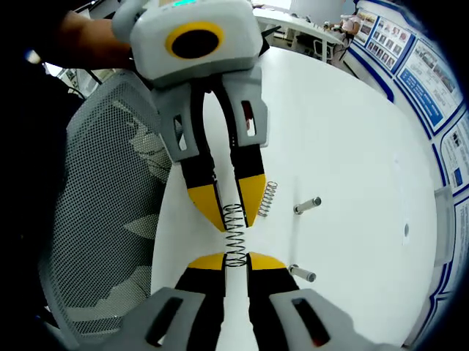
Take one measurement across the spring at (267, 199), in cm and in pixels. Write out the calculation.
Real size: about 5.6 cm
Edge pixels: (262, 216), (273, 181)
Size in pixels = sqrt((273 - 262)^2 + (216 - 181)^2) = 37 px
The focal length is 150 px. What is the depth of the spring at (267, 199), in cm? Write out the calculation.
Distance = focal length * real size / size in pixels = 150 * 5.6 / 37 = 22.7 cm
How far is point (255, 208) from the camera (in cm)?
11.9
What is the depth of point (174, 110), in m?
0.097
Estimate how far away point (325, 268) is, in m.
0.188
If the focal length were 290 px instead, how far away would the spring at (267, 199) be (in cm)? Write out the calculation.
Distance = focal length * real size / size in pixels = 290 * 5.6 / 37 = 43.9 cm
